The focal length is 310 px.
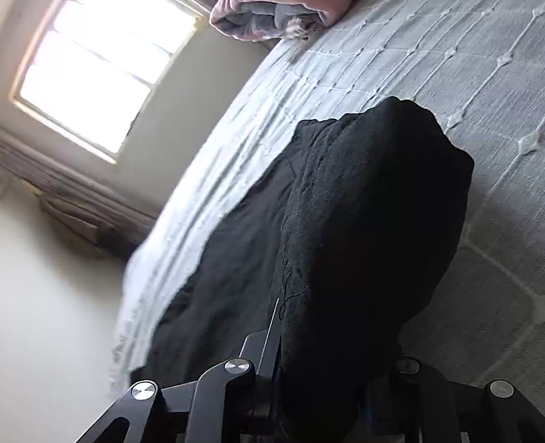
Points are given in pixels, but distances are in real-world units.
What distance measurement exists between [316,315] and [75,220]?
7.988ft

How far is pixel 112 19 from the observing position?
1830mm

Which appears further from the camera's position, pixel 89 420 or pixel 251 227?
pixel 89 420

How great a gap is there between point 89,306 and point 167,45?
1.922m

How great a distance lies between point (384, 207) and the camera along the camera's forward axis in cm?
7.3

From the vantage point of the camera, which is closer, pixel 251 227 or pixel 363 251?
pixel 363 251

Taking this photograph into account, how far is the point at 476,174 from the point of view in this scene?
15.9 cm

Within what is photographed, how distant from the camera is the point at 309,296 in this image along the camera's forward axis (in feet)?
0.256

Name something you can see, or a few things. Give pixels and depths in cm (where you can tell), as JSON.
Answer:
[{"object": "garment", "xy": [372, 235], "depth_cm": 7.3}, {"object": "window", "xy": [103, 53]}]

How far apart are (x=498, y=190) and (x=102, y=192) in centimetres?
250.4

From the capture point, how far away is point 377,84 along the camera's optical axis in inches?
12.40

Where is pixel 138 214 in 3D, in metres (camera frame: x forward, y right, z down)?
(2.246, -1.032, -0.054)

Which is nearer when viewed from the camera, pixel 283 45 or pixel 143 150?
pixel 283 45

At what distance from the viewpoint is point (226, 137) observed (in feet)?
3.188

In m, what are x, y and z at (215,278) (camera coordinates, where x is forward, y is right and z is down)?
(0.351, -0.066, 0.064)

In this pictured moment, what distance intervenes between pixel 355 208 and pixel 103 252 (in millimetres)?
2536

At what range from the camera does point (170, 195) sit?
239.0cm

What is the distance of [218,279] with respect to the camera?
343 mm
